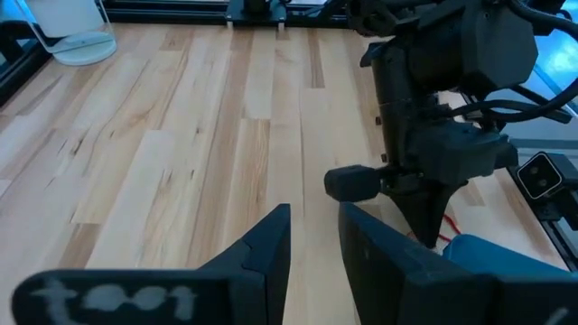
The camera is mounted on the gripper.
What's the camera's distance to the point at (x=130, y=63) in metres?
0.518 meters

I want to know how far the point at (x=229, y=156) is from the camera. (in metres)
0.388 meters

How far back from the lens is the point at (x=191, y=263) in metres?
0.296 meters

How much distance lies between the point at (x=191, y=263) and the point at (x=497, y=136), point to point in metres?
0.298 meters

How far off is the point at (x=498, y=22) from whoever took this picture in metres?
0.196 meters

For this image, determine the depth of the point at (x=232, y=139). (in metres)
0.408 meters

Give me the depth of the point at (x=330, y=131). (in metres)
0.426 meters

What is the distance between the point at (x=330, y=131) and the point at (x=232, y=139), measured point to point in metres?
0.141 meters

